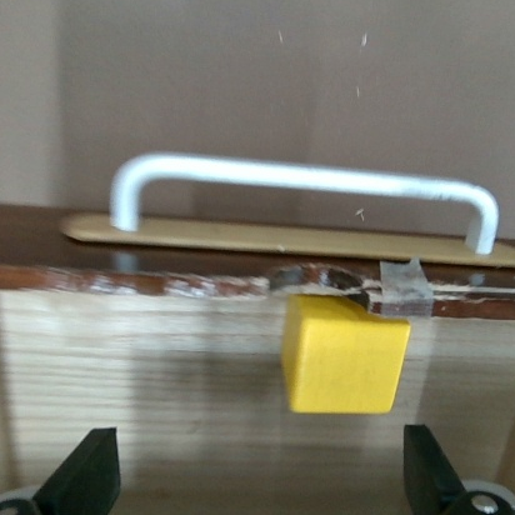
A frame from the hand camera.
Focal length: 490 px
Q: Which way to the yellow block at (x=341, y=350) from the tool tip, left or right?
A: right
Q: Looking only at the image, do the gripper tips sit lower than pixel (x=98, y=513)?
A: no
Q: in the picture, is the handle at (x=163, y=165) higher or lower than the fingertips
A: higher
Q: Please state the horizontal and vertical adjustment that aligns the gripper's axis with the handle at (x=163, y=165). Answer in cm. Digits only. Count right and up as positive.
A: [-4.0, 9.2]
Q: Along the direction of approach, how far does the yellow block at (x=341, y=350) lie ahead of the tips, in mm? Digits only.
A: 45
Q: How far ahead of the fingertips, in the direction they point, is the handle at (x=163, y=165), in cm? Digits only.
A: 3.7
